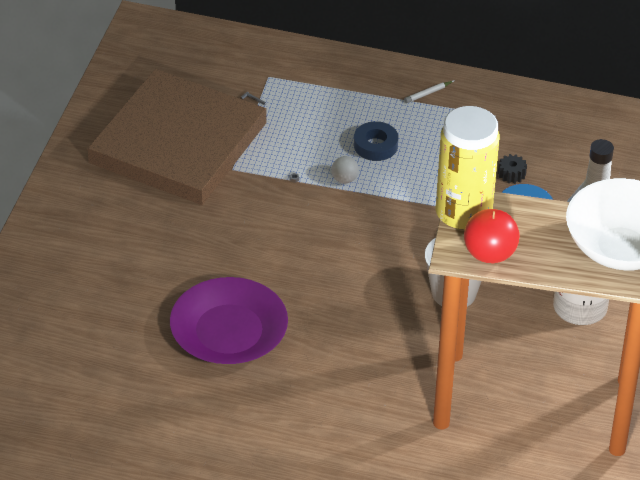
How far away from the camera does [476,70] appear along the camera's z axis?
11.757 feet

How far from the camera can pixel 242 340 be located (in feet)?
10.434

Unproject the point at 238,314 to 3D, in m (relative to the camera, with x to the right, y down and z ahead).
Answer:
(-0.112, 0.103, 3.214)

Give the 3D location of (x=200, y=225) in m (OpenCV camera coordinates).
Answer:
(-0.171, -0.021, 3.340)

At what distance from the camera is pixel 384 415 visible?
3.096 meters

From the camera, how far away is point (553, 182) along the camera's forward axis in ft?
11.196

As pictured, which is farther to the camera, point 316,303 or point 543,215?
point 316,303

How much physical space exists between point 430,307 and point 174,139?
476 millimetres

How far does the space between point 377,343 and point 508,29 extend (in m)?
0.891

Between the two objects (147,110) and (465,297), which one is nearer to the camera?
(465,297)

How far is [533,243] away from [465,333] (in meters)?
0.334

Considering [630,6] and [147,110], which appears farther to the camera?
[630,6]

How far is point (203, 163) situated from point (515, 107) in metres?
0.494

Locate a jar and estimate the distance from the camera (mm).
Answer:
(466, 165), 2827 mm

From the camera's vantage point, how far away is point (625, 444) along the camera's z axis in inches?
119.72

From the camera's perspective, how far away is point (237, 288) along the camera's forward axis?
10.607ft

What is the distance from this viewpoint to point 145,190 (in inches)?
133.40

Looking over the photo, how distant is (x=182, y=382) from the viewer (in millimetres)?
3131

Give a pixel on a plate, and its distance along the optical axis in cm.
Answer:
(228, 320), 320.6 cm
